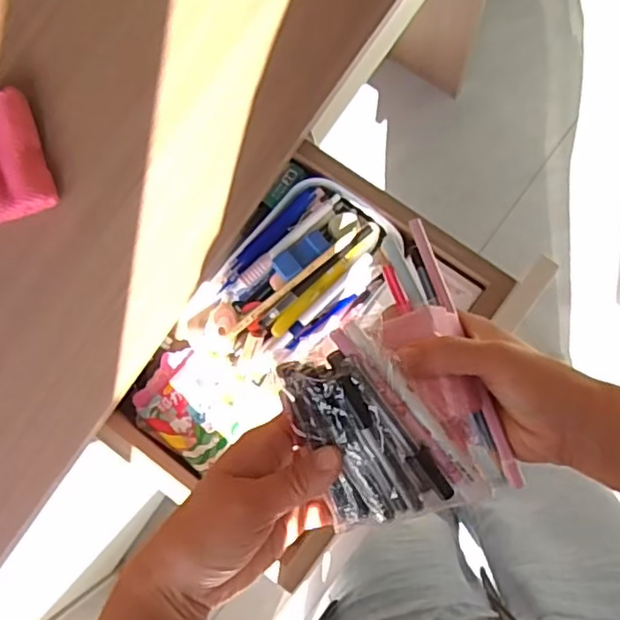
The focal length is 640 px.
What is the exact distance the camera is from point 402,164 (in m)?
1.370

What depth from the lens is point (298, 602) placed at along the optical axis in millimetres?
528

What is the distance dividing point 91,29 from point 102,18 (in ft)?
0.046

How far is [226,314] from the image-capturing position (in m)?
0.619

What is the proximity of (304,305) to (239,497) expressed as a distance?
0.299 meters

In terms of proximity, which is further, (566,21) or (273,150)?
(566,21)

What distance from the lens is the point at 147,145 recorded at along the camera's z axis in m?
0.561

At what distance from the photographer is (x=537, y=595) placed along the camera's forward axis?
494mm

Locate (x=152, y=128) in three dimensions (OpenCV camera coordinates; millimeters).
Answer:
(-139, -160, 562)

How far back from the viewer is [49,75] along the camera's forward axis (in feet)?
1.880

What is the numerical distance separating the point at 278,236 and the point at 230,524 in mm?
346

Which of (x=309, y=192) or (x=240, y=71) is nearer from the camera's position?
(x=240, y=71)

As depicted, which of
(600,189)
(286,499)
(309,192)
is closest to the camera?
(286,499)

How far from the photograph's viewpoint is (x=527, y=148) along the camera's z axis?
52.48 inches

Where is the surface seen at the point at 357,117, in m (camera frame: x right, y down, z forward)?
(0.101, -0.413, 1.375)

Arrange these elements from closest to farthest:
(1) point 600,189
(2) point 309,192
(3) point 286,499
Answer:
(3) point 286,499 → (2) point 309,192 → (1) point 600,189

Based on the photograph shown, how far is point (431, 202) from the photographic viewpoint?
1.361 meters

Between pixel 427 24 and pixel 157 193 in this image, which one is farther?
pixel 427 24

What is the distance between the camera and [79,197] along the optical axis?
0.561 meters

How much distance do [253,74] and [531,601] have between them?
48.2 cm

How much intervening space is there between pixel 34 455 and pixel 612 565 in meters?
0.496

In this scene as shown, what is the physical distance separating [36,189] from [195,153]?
0.447 ft

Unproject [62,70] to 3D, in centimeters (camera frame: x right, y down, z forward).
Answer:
(-22.4, -21.7, 57.4)
